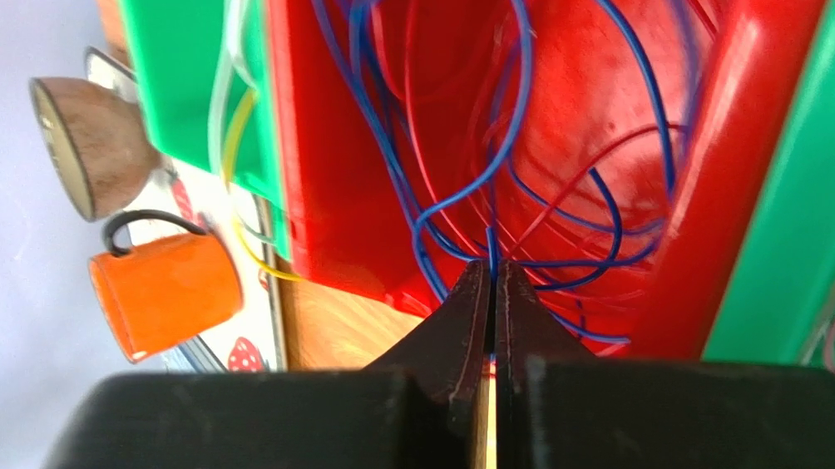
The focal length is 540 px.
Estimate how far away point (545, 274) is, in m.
0.199
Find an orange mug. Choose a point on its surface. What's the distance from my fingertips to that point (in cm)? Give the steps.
Where the fingertips would meet: pixel (489, 272), depth ~ 14.9 cm
Orange mug: pixel (164, 282), depth ~ 40.3 cm
Forward = object depth - fingertip depth = 40.3 - 14.9 = 25.4 cm
Right of the fingertips ~ -24.7 cm
Down from the fingertips ~ 3.7 cm
Straight-line distance = sqrt(forward**2 + right**2 + down**2) = sqrt(25.4**2 + (-24.7)**2 + 3.7**2) = 35.6 cm
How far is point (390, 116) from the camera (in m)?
0.158
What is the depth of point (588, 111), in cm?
16.8
